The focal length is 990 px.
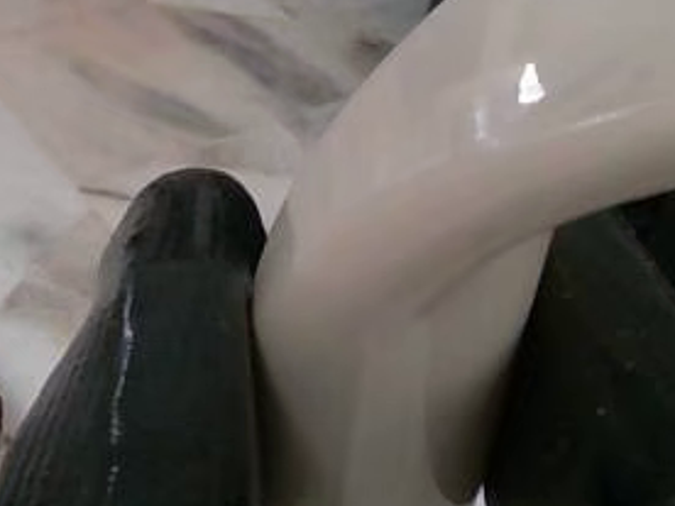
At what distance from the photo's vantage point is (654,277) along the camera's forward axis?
0.074 m

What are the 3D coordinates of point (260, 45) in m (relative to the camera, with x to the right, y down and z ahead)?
(-0.106, -0.283, 1.324)

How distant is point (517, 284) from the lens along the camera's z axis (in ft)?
0.223

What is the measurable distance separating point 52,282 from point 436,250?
3.087ft

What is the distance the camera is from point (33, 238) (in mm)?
987

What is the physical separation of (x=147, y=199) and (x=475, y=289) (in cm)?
3.8

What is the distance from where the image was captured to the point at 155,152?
1122 millimetres

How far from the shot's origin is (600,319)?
70 millimetres

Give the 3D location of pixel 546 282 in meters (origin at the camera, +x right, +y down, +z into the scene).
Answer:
(0.015, 0.002, 0.074)

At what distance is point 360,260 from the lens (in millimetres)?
64

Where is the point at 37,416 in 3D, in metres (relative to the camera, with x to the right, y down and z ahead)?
(-0.020, 0.011, 0.066)

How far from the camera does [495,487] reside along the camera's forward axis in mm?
82

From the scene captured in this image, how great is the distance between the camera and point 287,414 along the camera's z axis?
0.072 metres

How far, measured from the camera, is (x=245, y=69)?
1276mm

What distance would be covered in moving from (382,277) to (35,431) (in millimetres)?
25
